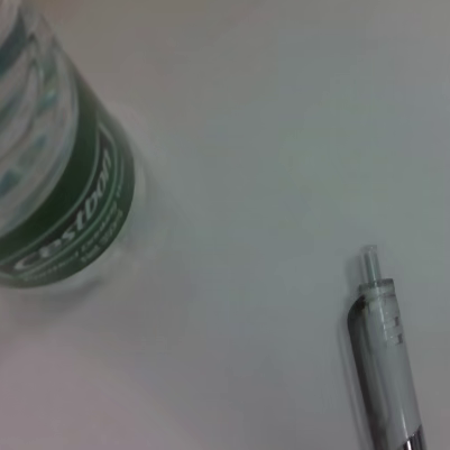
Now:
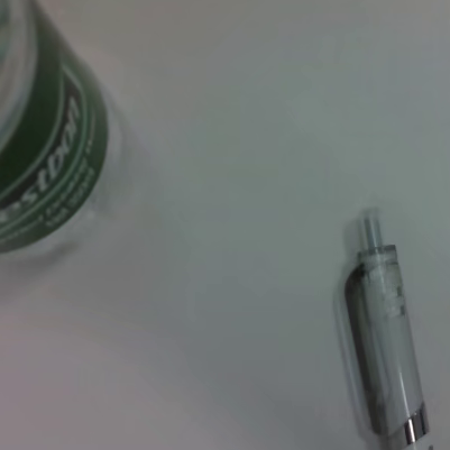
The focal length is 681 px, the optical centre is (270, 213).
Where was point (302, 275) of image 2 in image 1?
[308, 307]
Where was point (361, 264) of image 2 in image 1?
[362, 296]
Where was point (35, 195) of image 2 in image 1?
[73, 234]
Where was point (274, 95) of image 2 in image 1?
[281, 145]
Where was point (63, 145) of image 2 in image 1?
[97, 190]
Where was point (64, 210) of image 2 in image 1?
[96, 247]
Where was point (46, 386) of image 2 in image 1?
[75, 410]
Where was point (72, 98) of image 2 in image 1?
[105, 149]
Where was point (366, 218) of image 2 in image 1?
[366, 254]
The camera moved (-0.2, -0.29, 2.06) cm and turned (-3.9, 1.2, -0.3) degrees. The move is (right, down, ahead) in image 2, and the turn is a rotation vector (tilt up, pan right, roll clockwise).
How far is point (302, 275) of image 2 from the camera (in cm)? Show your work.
In image 1: (308, 307)
Lens distortion: small
With the camera's turn undone = (308, 307) rotated by (3.9, -1.2, 0.3) degrees = (293, 260)
Parallax in y = 260 - 275 = -15 px
Pixels from centre = 260 - 213 = 47 px
Depth = (focal length × move down - pixels from centre × move ahead) / parallax = (681 × (-0.29) - 47 × 2.06) / (-15) = (-197.49 - 96.82) / (-15) = -294.31 / (-15) = 19.6 cm
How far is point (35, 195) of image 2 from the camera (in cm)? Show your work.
In image 1: (73, 234)
Lens distortion: small
With the camera's turn undone = (73, 234) rotated by (3.9, -1.2, 0.3) degrees = (57, 187)
Parallax in x = 57 - 35 = 22 px
Pixels from centre = 57 - 270 = -213 px
Depth = (focal length × move right - pixels from centre × move ahead) / parallax = (681 × (-0.2) - (-213) × 2.06) / 22 = (-136.2 - (-438.78)) / 22 = 302.58 / 22 = 13.8 cm
